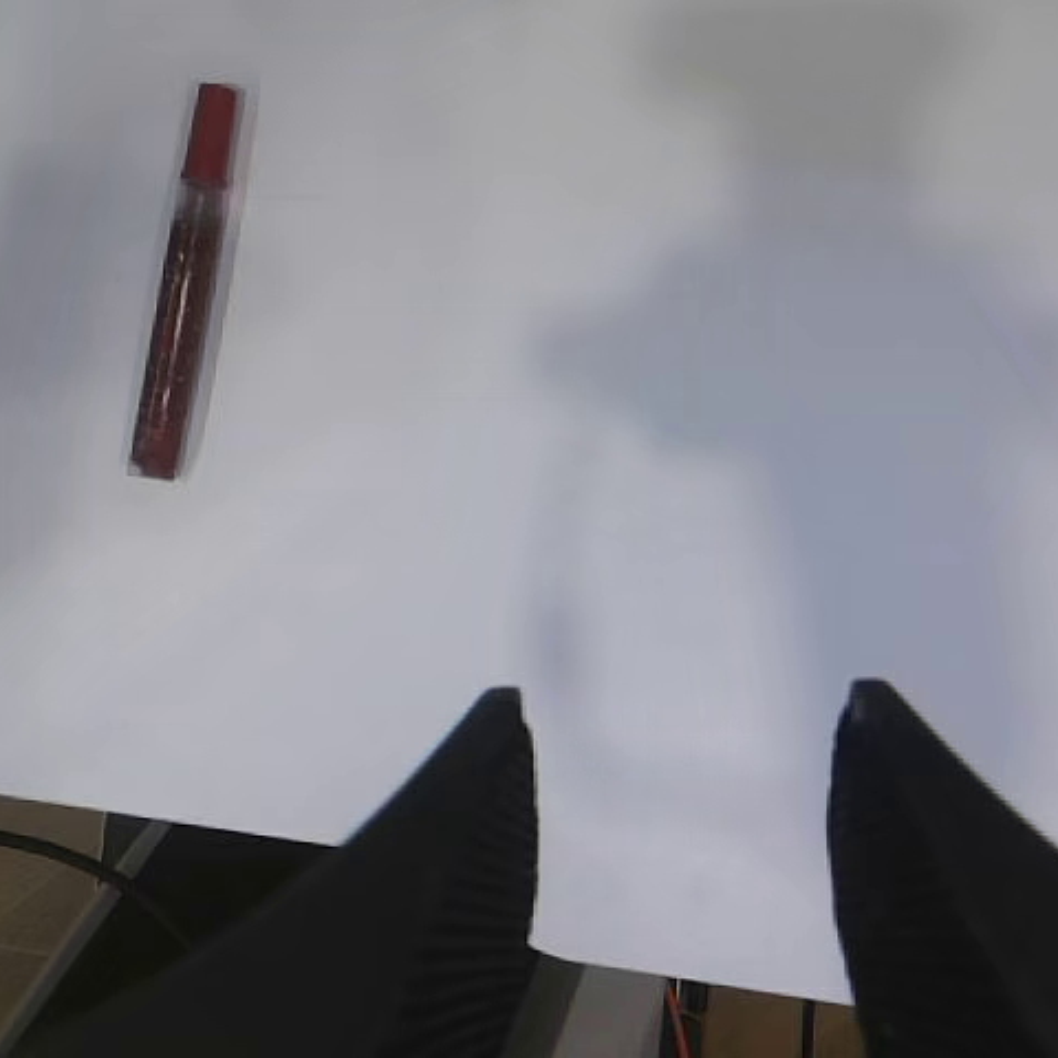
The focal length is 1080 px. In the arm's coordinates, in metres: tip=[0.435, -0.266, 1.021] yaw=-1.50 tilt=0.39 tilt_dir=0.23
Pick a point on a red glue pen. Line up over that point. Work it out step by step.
Red glue pen: at (184, 276)
Where the gripper would land: (710, 532)
Gap right in the picture ≈ -0.170 m
Gap up in the picture ≈ 0.084 m
Picture right, in the arm's axes = (cos(yaw), sin(yaw)) = (cos(-1.50), sin(-1.50)) = (0.071, -0.997)
Picture up, in the arm's axes = (-sin(yaw), cos(yaw)) = (0.997, 0.071)
Move = gap right × picture right + gap up × picture up = -0.170 × (0.071, -0.997) + 0.084 × (0.997, 0.071) = (0.072, 0.175) m
New position = tip + move = (0.435, -0.266) + (0.072, 0.175) = (0.507, -0.091) m
Distance to move = √(0.072² + 0.175²) = 0.189 m
Lined up already (within 0.02 m)? 0.189 ≥ 0.02, so no
